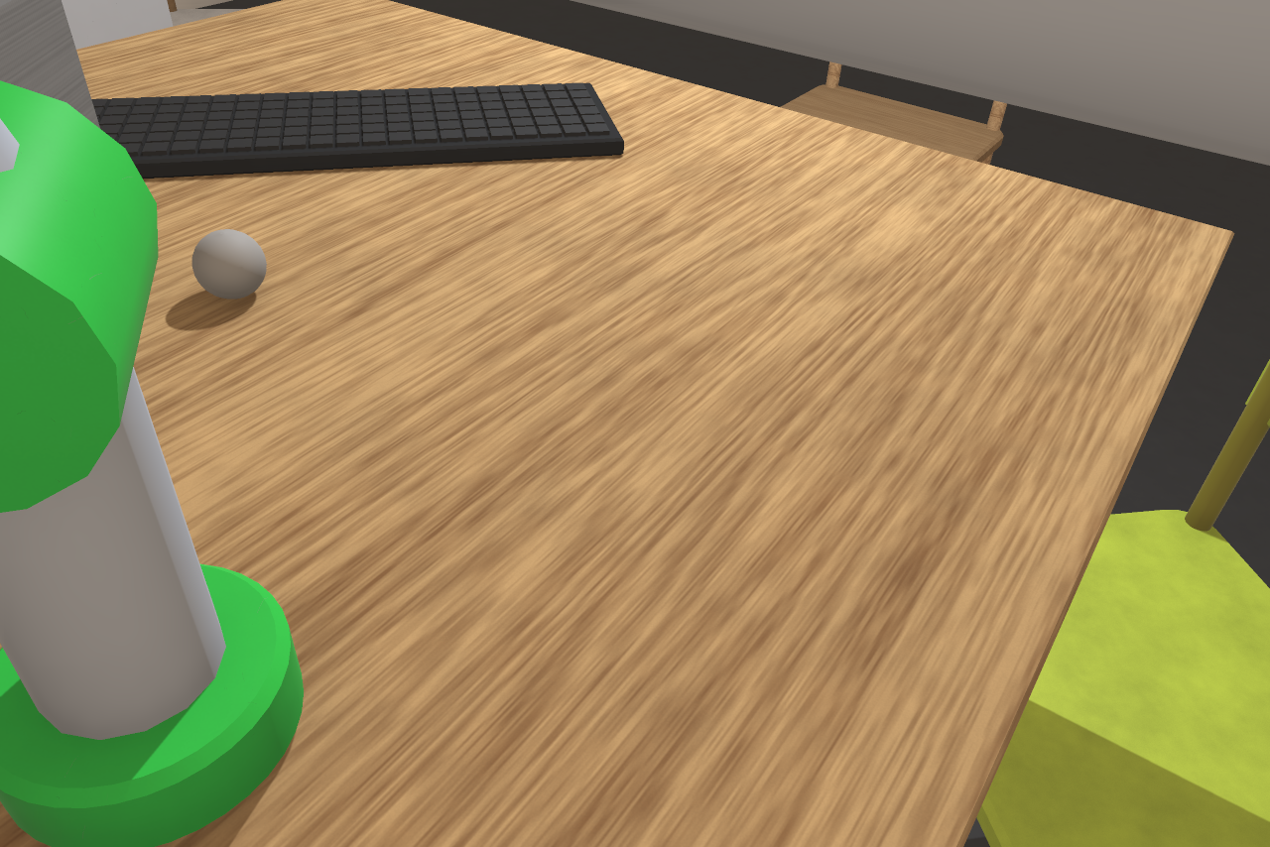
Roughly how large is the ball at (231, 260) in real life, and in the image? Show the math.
True size ≈ 3.9 cm
Edges: (204, 288), (253, 239)
Size in the image = √((253 − 204)² + (288 − 239)²) = 69 px
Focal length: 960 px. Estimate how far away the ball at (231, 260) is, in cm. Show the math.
Distance = focal length × true size / size in the image = 960 × 3.9 / 69 = 54.3 cm
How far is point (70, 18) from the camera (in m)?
1.748
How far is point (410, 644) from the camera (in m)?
0.372
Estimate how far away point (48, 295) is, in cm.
19.5
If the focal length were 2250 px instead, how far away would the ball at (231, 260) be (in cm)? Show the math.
Distance = focal length × true size / size in the image = 2250 × 3.9 / 69 = 127.2 cm
